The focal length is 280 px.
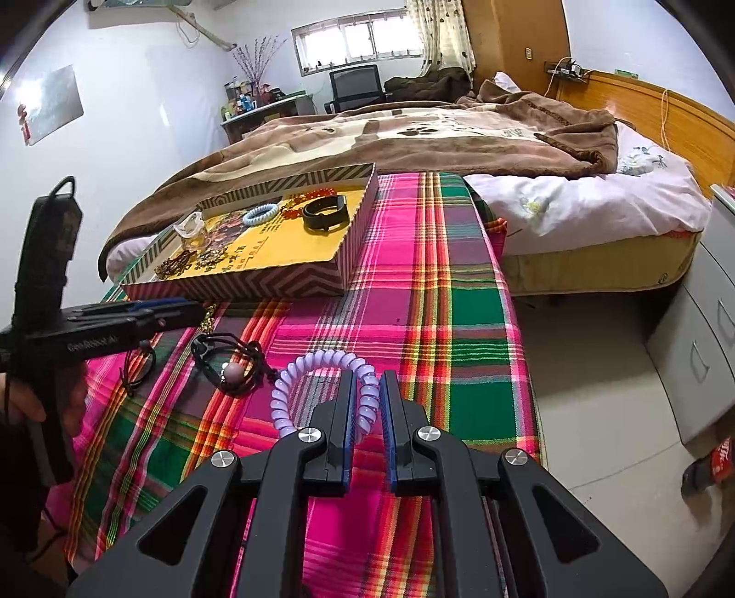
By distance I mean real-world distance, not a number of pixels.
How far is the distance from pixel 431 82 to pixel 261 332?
93.80 inches

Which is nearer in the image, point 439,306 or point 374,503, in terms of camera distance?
point 374,503

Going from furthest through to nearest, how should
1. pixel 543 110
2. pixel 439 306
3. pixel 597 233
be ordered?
1. pixel 543 110
2. pixel 597 233
3. pixel 439 306

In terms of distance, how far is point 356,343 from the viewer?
0.188 m

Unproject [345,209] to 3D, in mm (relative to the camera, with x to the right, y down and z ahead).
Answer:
(-22, -108, 294)

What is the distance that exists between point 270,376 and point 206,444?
0.217ft

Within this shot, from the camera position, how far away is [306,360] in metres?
0.135

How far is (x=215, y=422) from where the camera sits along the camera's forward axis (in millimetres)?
159

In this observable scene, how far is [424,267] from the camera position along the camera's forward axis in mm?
231

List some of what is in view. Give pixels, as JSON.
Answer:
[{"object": "purple coil bracelet", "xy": [294, 382]}]

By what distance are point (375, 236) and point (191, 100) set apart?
2356mm

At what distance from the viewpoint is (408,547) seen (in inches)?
3.73

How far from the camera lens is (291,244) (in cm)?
29.3

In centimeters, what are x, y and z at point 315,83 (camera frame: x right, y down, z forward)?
(-45.2, -204.1, 194.3)

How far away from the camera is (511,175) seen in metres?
0.494

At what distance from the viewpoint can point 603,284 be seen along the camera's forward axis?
0.481 m

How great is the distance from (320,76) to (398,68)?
27.82 inches

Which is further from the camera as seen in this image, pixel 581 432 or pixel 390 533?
pixel 581 432
